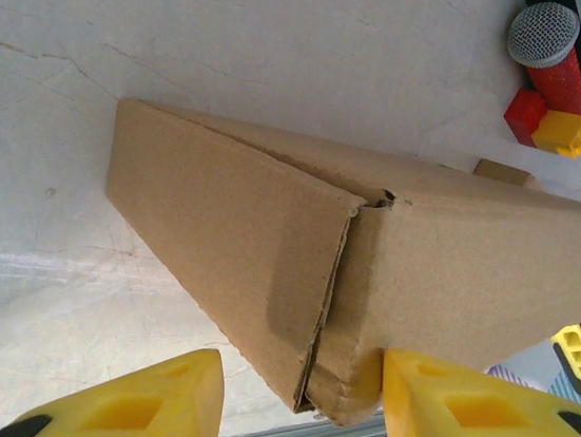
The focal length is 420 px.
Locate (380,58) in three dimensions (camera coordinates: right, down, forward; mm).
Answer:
(61, -109, 279)

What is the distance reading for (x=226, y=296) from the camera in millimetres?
115

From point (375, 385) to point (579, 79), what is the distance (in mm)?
417

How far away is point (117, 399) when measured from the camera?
71 millimetres

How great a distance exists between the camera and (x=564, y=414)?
0.202 feet

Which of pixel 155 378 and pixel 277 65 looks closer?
pixel 155 378

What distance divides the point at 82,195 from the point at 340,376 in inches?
6.64

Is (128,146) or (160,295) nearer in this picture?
(128,146)

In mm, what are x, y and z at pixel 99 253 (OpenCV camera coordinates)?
(-101, 19, 220)

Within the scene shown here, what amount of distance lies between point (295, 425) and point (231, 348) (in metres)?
0.152

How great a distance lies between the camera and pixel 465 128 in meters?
0.373

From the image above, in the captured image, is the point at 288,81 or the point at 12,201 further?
the point at 288,81

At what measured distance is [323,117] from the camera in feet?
0.889

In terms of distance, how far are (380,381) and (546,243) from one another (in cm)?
8.8

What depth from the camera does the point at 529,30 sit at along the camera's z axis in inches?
12.73

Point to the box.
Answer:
[442,264]

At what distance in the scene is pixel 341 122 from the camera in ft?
0.927

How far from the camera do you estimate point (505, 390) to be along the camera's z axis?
0.227ft
